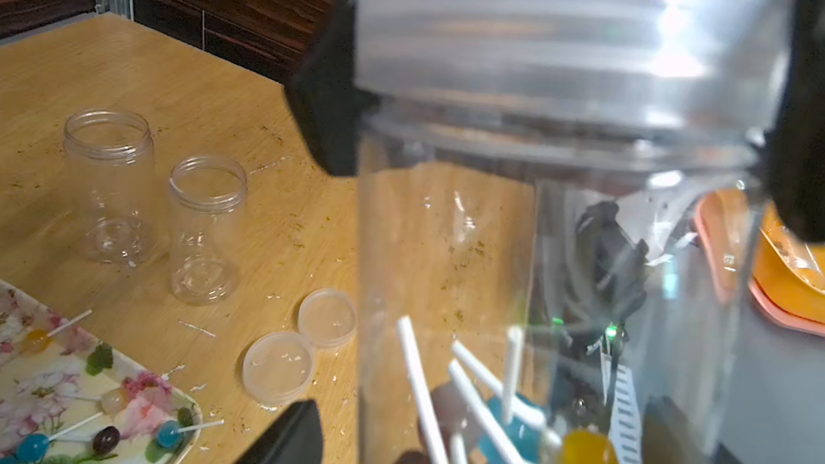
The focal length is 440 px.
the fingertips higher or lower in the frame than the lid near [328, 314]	Lower
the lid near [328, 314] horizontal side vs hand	Left
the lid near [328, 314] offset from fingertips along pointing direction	254 millimetres
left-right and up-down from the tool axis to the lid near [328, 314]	Left 141 millimetres and down 212 millimetres
